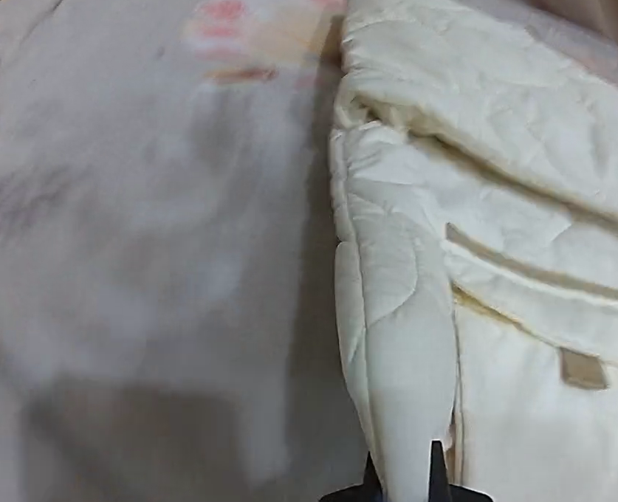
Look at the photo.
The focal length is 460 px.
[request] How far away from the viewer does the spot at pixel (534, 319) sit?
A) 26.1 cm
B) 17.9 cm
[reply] B
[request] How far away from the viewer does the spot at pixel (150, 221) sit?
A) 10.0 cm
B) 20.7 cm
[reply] B
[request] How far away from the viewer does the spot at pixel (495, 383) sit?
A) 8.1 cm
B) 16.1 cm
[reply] B
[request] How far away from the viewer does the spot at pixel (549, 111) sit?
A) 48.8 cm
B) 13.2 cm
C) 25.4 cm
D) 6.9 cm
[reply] C
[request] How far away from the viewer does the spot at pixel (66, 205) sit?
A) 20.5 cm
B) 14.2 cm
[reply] A
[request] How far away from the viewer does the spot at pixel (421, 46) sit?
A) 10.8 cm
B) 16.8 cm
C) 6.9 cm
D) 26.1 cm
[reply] D
